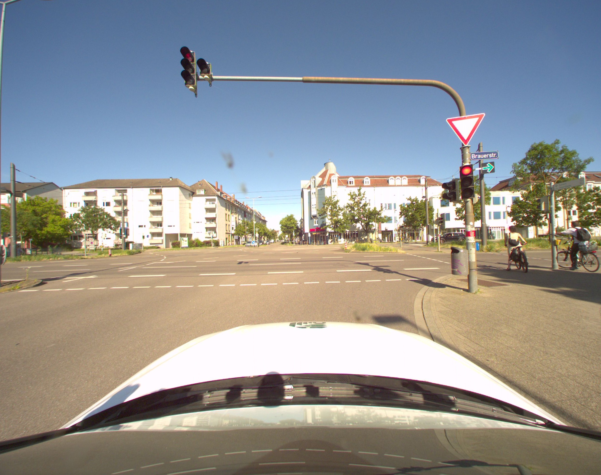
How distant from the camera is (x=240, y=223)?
2929 inches

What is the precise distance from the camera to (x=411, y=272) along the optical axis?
8.90 meters

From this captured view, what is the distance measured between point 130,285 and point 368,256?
526 inches

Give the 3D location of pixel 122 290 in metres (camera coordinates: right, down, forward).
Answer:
(-5.60, 1.65, 6.90)

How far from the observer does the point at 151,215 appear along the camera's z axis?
55.1 metres

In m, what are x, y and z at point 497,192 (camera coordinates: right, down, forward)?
(43.67, -9.84, 50.90)

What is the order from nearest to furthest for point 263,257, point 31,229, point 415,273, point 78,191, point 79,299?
point 79,299, point 415,273, point 263,257, point 31,229, point 78,191

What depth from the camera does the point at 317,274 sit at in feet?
29.3

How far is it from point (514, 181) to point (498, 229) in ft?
141

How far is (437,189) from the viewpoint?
184 ft

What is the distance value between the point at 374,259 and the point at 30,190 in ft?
268

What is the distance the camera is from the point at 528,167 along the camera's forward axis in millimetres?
17336

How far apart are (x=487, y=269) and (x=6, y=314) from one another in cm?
1474

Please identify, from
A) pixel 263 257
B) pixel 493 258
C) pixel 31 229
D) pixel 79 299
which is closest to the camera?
pixel 79 299

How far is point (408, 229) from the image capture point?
5571cm

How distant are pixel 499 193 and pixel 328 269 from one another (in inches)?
2372

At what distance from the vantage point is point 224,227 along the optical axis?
67282 mm

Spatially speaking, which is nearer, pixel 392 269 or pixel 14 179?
pixel 392 269

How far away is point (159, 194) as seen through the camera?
54.0 m

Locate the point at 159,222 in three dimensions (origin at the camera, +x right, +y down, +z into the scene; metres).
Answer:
(-35.86, -3.27, 55.50)

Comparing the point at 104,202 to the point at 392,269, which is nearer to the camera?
the point at 392,269

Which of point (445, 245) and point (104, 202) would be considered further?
point (104, 202)

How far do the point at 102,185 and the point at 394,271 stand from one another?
7203cm
